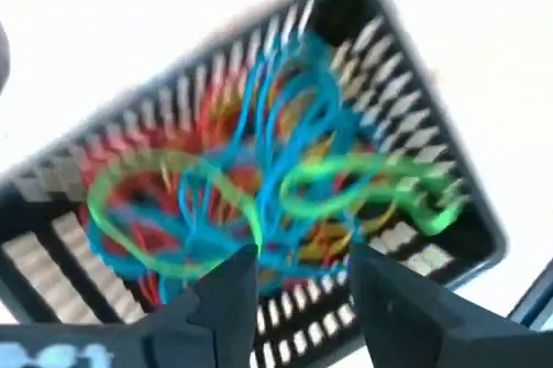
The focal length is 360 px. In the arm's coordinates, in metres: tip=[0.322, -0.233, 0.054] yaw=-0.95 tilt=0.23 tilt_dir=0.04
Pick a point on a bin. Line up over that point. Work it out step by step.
Bin: at (251, 204)
Spot straight below the gripper: (286, 228)
Error right in the picture ≈ -0.015 m
Error up in the picture ≈ 0.010 m
Picture right, in the arm's axes = (cos(yaw), sin(yaw)) = (cos(-0.95), sin(-0.95)) = (0.582, -0.813)
Picture up, in the arm's axes = (-sin(yaw), cos(yaw)) = (0.813, 0.582)
Move = error right · picture right + error up · picture up = -0.015 · (0.582, -0.813) + 0.010 · (0.813, 0.582) = (-0.001, 0.018) m
Goal = tip + move = (0.322, -0.233) + (-0.001, 0.018) = (0.321, -0.215) m
Length of the move = √((-0.001)² + 0.018²) = 0.018 m
Lined up before the move (within 0.02 m)? 0.018 < 0.02, so yes
